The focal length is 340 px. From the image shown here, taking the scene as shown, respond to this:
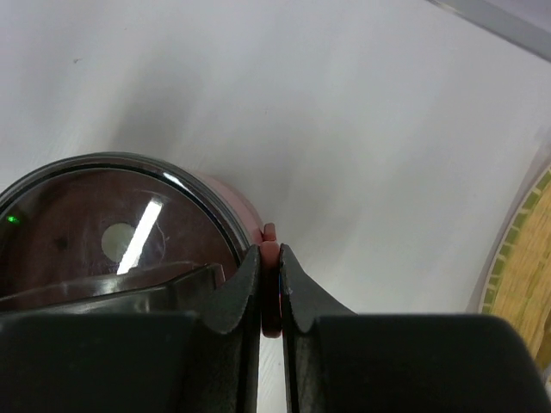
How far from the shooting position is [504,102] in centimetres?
32.5

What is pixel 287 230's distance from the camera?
33.0 cm

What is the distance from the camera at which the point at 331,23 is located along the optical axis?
325 mm

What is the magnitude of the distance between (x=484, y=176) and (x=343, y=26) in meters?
0.202

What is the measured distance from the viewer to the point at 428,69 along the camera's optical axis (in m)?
0.325

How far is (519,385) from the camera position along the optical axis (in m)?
0.030

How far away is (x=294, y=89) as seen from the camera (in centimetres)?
32.7

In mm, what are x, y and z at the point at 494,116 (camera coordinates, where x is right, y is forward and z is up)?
(216, 326, 89)

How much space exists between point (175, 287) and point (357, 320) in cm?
13.8

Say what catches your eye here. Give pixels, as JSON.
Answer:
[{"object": "red side clip", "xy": [269, 237]}]

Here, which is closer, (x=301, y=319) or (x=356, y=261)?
(x=301, y=319)

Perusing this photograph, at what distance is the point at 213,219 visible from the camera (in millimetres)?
158

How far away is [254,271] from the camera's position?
0.112 metres

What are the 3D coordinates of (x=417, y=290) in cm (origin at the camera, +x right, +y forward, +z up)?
(14.2, 33.0, -8.2)

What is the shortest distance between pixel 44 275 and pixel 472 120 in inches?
14.60

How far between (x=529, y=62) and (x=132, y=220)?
0.386 m

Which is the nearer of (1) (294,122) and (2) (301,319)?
(2) (301,319)
